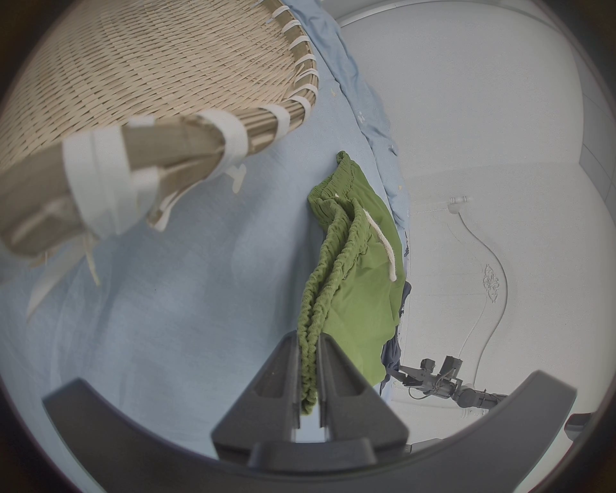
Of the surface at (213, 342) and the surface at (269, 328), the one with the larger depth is the surface at (269, 328).
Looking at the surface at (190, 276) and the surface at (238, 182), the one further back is the surface at (238, 182).
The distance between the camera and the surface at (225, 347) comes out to 9.5 cm.
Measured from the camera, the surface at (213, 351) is 8.8 cm away.
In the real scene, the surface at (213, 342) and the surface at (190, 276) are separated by 4.6 cm, point to point.
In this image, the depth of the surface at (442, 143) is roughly 112.3 cm.
